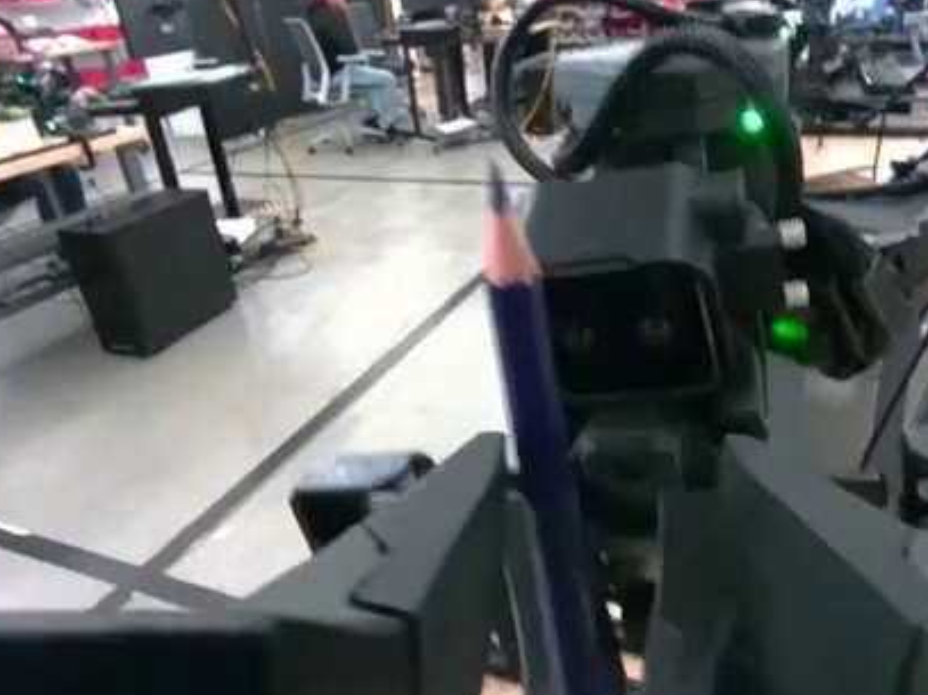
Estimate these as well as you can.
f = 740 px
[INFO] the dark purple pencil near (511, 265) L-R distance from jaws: left by 16 mm
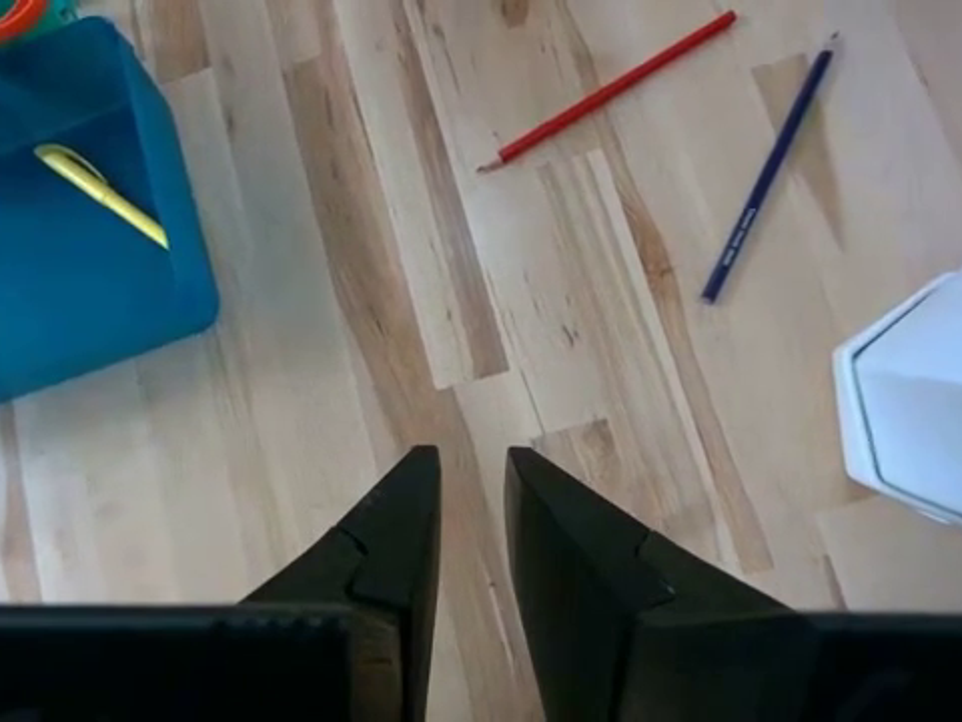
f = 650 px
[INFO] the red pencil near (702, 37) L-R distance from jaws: right by 156 mm
